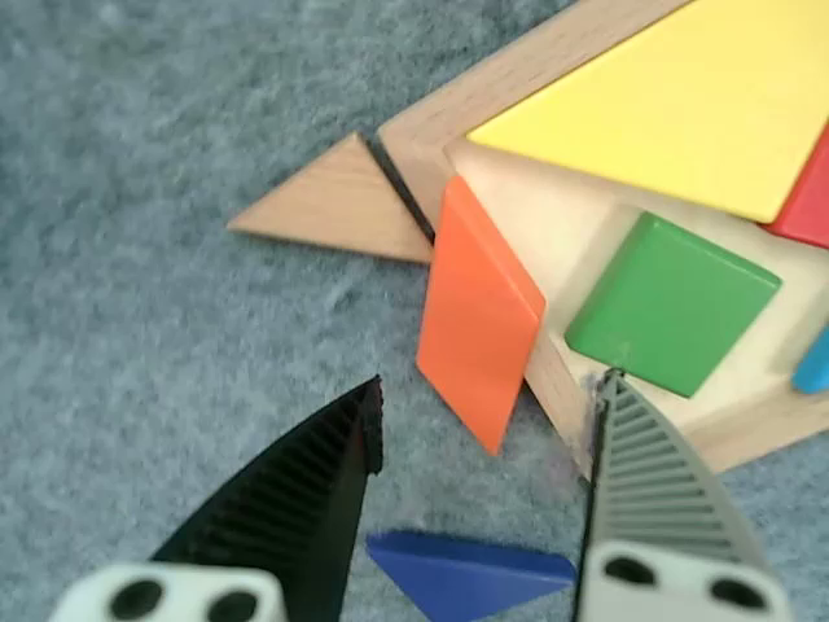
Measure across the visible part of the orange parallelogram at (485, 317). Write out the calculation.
Actual span ~ 2.6 cm
Endpoints: (425, 307), (538, 326)
Apparent span = sqrt((538 - 425)**2 + (326 - 307)**2) = 115 px
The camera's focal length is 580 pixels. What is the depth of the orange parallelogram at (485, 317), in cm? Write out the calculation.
Distance from the camera = focal length * actual span / apparent span = 580 * 2.6 / 115 = 13.1 cm
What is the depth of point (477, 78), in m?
0.114
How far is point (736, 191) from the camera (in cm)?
12.2
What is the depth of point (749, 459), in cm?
15.1
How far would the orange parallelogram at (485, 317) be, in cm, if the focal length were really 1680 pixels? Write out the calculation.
Distance from the camera = focal length * actual span / apparent span = 1680 * 2.6 / 115 = 38.0 cm
